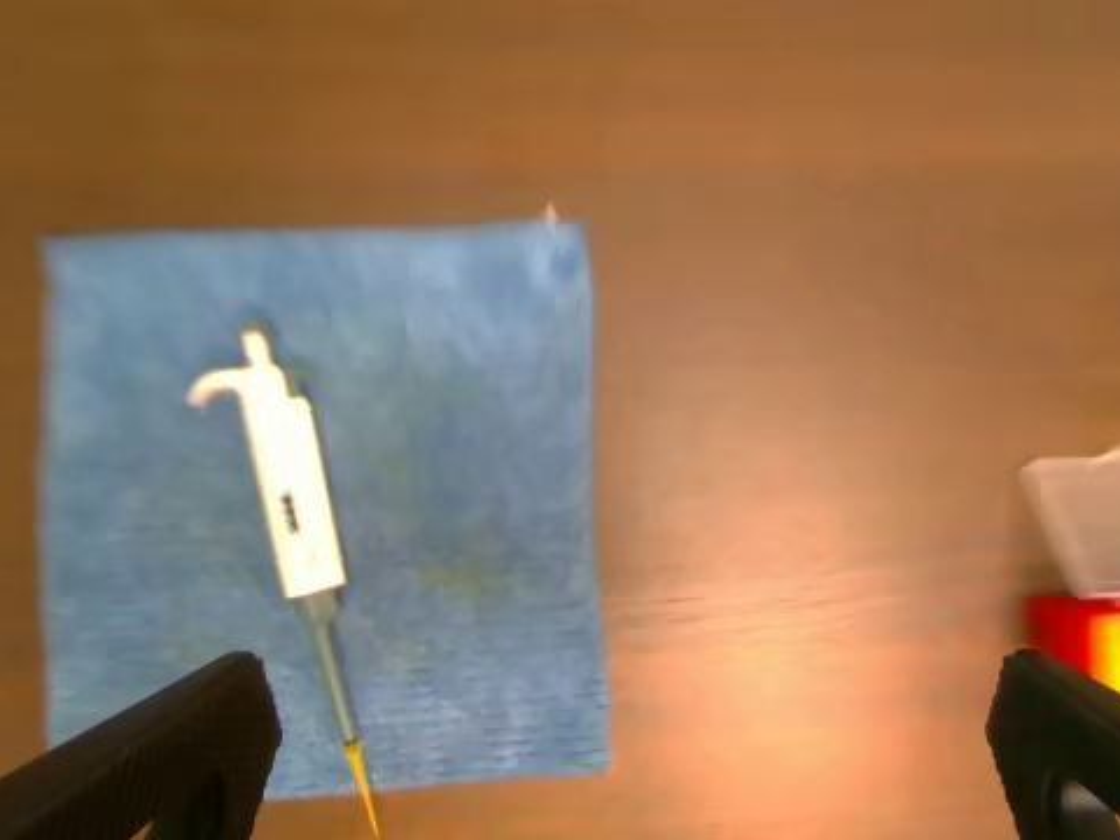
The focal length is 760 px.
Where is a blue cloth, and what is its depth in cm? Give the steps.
Pixel: (467, 467)
Edge pixels: (39, 522), (594, 500)
Span in the image = sqrt((594 - 39)^2 + (522 - 500)^2) = 555 px
Real span: about 30.0 cm
Distance from the camera = focal length * real span / span in the image = 760 * 30.0 / 555 = 41.1 cm
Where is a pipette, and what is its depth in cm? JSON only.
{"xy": [295, 488], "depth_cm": 39.3}
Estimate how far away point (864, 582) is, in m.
0.434
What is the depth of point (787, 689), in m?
0.427
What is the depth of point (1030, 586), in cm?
44.0
